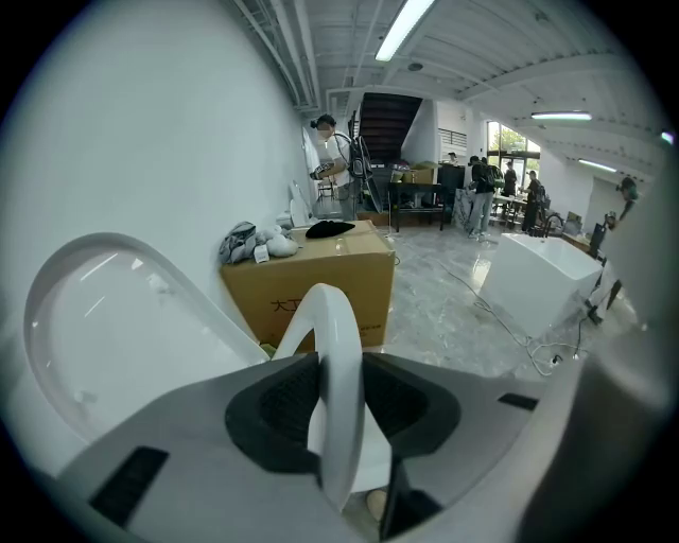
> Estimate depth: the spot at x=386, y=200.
About 3197 mm.
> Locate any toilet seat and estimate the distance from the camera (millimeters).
x=337, y=349, 105 mm
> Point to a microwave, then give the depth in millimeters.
Not in view.
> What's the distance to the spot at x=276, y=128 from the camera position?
About 1546 mm.
